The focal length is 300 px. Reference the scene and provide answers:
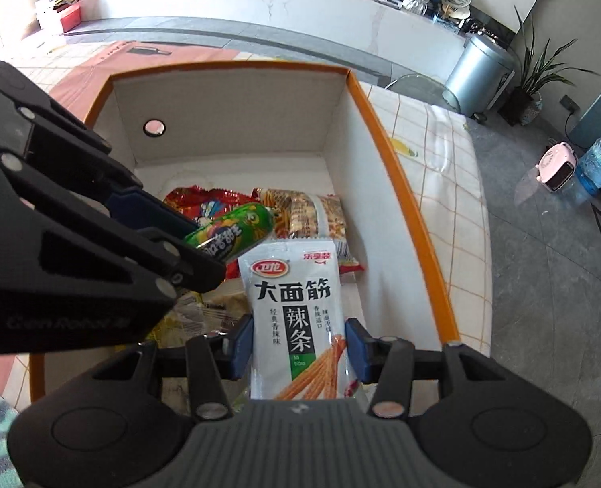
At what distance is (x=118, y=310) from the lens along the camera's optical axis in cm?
6.5

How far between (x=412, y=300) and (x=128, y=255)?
154mm

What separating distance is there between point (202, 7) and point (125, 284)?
72.45 inches

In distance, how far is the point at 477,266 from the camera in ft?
0.98

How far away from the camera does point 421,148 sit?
371mm

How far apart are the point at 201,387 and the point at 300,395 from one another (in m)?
0.07

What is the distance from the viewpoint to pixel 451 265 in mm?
290

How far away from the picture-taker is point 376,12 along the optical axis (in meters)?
1.11

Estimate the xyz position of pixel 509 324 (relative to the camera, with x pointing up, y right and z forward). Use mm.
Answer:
(-247, 652, 746)

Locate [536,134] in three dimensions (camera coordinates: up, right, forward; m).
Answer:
(0.722, 1.510, 1.392)

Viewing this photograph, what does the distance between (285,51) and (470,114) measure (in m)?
0.95

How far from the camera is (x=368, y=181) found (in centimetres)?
22.2

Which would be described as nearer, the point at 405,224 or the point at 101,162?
the point at 101,162

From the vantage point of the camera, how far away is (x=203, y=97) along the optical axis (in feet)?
0.76

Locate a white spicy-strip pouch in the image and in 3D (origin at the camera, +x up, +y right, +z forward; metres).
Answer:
(295, 303), at (-0.029, -0.003, 0.144)

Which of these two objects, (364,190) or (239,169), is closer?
(364,190)

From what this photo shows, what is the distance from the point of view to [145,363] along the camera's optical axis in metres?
0.07

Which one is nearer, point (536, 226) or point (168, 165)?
point (168, 165)
